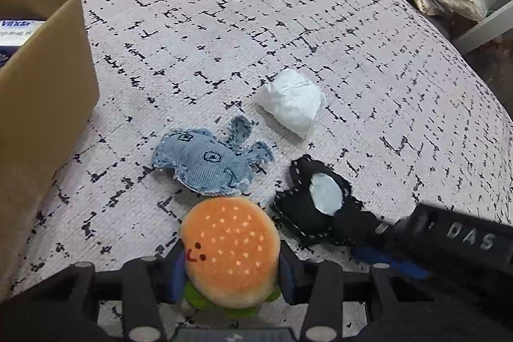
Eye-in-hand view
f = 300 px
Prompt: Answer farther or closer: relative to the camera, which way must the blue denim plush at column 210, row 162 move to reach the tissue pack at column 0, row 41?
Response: closer

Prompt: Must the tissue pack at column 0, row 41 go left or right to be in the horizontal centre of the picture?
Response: right

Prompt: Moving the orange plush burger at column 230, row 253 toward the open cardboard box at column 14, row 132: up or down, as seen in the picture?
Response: up

